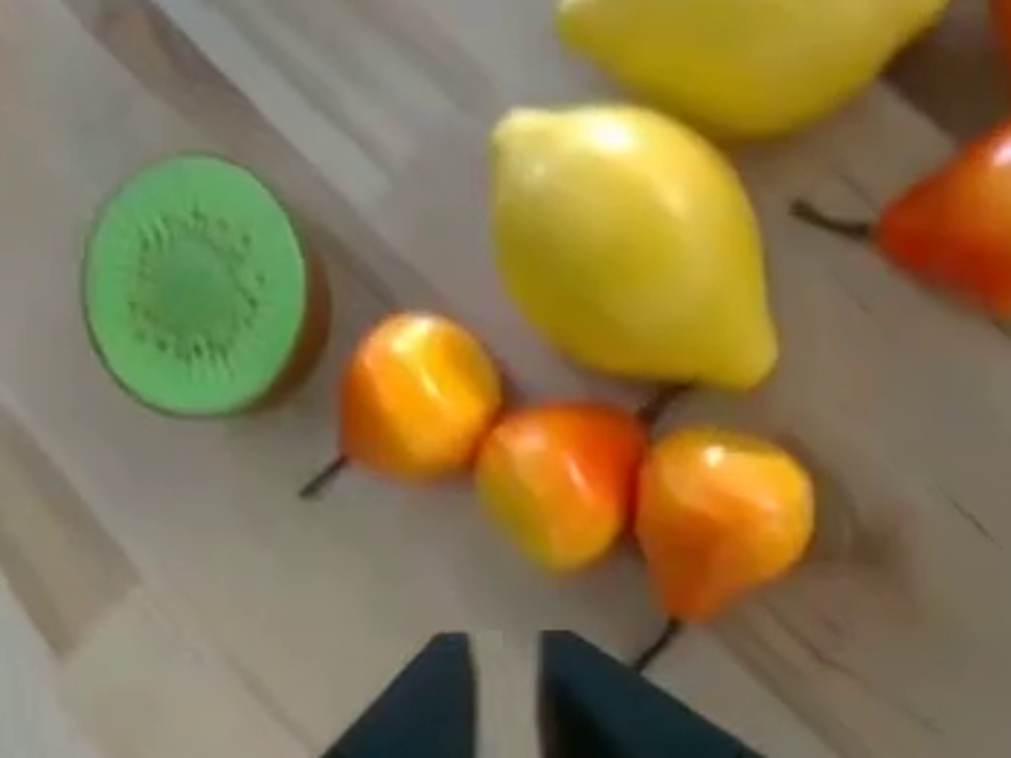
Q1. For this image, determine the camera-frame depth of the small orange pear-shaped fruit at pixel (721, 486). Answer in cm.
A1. I'd say 16.0 cm.

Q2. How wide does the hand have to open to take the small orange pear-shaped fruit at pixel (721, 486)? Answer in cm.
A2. My estimate is 3.0 cm.

